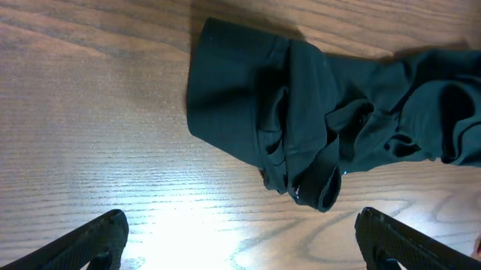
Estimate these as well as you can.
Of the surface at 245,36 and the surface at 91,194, the surface at 245,36 is higher.
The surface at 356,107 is four centimetres above the table.
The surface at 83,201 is zero centimetres above the table.
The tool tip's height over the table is sixteen centimetres.
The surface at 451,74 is two centimetres above the table.
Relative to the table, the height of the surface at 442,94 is three centimetres.
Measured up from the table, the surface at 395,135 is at three centimetres.
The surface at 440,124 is three centimetres above the table.
